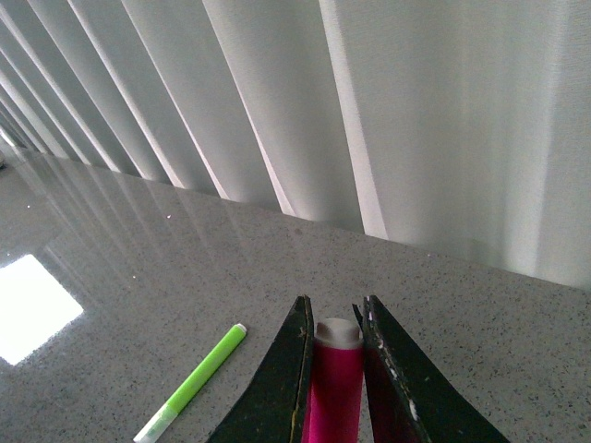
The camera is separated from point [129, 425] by thirty-four centimetres.
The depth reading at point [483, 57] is thirty centimetres.
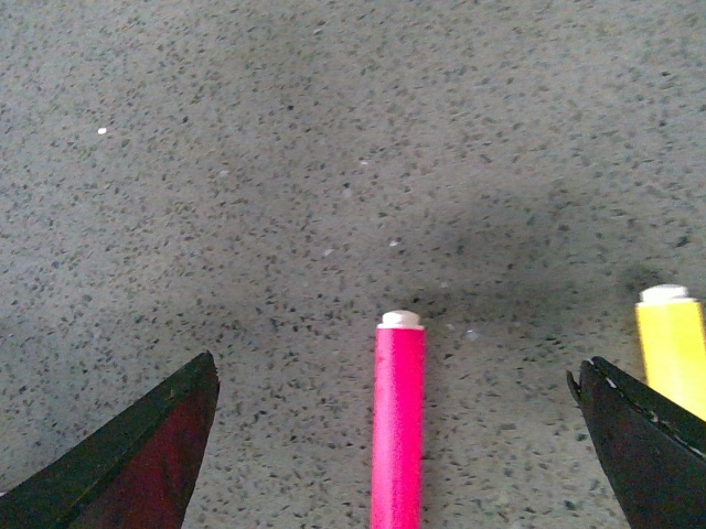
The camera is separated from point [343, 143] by seventeen centimetres.
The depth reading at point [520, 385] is fourteen centimetres.
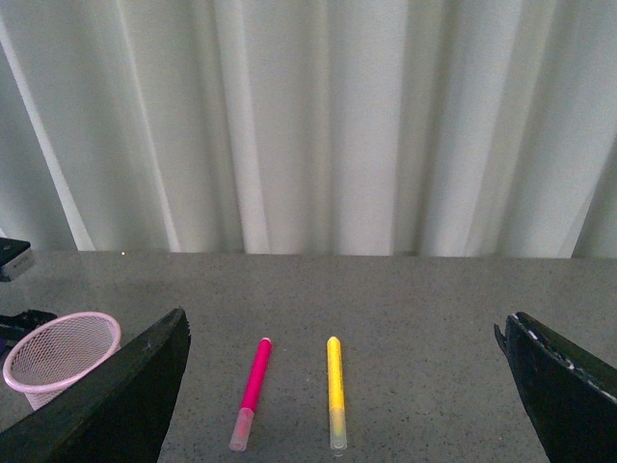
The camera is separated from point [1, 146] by sixty centimetres.
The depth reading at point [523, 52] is forty-nine centimetres.
